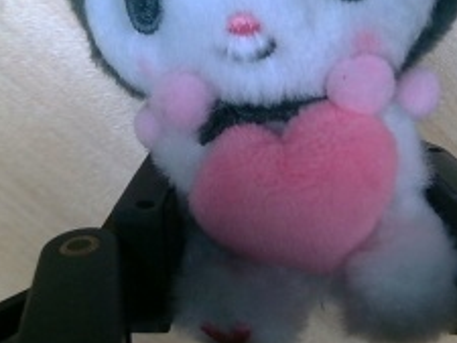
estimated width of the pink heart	27 millimeters
